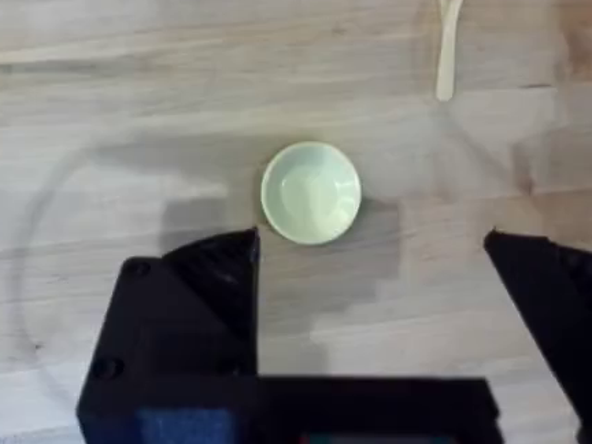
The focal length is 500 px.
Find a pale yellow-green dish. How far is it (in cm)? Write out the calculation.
Location: (311, 193)
Opposite edges: (310, 141), (310, 244)
Apparent span = 244 − 141 = 103 px
True span ≈ 8.1 cm
Depth = focal length × true span / apparent span = 500 × 8.1 / 103 = 39.3 cm
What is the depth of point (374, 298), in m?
0.411
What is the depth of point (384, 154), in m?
0.410
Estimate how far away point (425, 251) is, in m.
0.416
